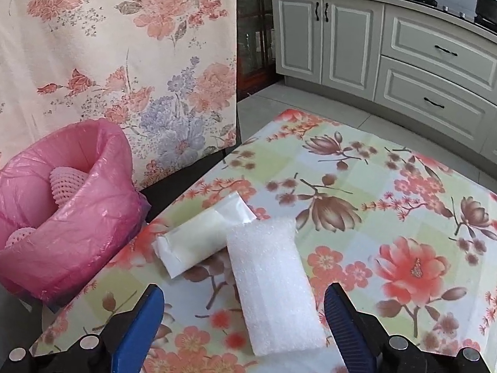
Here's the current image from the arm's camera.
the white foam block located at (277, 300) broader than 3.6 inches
No

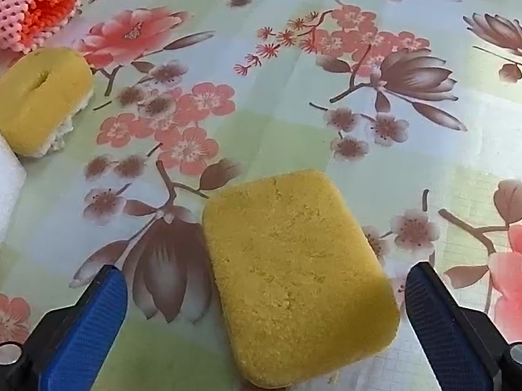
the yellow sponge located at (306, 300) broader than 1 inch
Yes

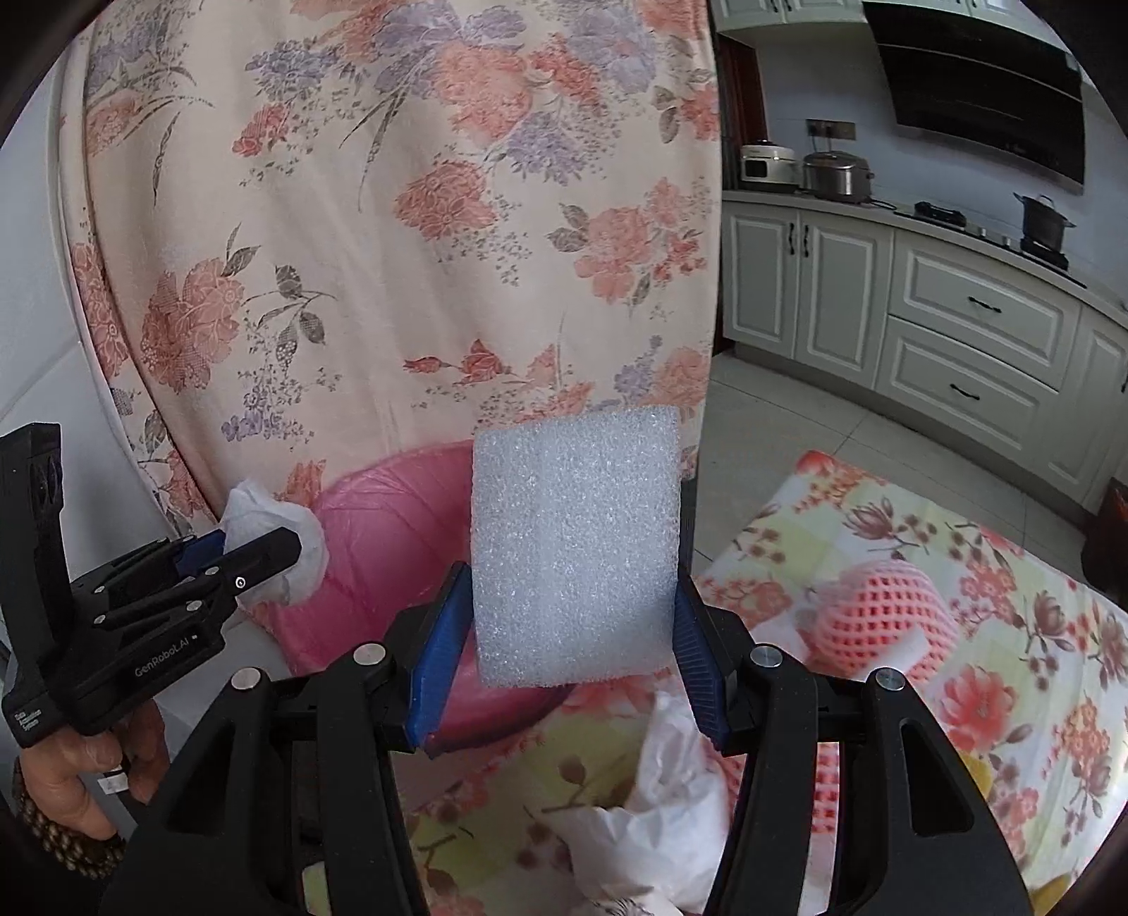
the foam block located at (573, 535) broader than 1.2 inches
Yes

